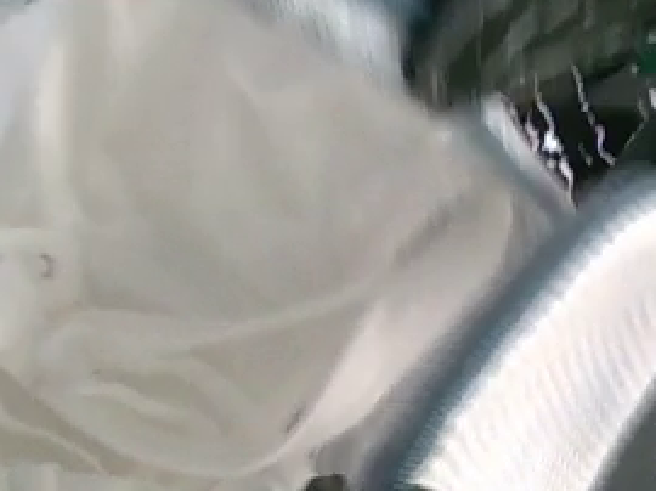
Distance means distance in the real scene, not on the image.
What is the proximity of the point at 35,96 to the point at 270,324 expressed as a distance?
6.6 centimetres

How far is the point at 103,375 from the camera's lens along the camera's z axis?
199 mm

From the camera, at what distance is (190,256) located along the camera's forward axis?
206 millimetres

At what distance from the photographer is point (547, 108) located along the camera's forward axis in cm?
39.1

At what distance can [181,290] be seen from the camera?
204mm

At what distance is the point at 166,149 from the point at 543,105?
221 mm

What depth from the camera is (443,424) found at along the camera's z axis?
133 mm

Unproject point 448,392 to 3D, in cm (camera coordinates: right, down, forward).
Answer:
(1.7, 2.1, 13.5)

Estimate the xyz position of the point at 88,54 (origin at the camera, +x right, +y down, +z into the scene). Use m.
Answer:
(-0.049, -0.038, 0.203)

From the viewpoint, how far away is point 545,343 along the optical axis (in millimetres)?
142

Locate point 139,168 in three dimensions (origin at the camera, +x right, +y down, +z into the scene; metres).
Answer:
(-0.040, -0.016, 0.208)

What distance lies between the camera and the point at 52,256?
20.4 cm

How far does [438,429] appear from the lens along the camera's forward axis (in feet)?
0.435

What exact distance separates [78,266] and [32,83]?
1.48 inches

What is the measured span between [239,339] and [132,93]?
0.056 m

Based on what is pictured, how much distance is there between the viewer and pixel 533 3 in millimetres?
124
